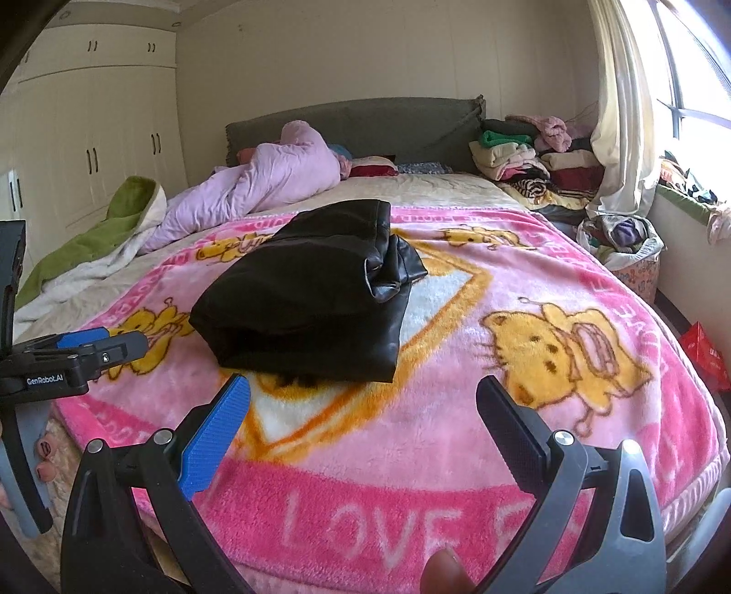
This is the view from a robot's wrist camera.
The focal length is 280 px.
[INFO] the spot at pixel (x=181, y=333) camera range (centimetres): 33.6
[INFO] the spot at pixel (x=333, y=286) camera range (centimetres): 22.3
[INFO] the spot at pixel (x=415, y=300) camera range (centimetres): 37.5
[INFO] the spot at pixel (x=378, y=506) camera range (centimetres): 15.3
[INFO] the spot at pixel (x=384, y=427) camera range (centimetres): 20.9
